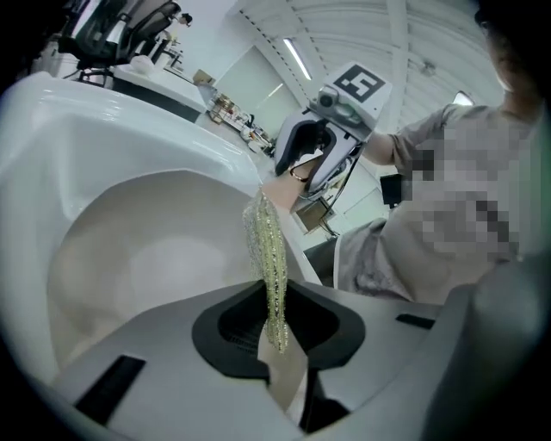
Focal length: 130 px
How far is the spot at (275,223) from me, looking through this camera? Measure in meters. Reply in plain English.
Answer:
Looking through the camera, the spot at (275,223) is about 0.102 meters away.
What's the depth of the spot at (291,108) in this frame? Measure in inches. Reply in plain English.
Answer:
The distance between the lens and the spot at (291,108) is 161.3 inches.
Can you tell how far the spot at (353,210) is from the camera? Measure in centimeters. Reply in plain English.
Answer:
The spot at (353,210) is at a depth of 383.7 centimeters.
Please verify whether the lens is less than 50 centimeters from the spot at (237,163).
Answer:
yes
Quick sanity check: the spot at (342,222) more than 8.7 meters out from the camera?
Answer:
no
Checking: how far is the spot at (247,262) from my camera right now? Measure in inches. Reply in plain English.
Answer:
In this image, the depth of the spot at (247,262) is roughly 7.2 inches.
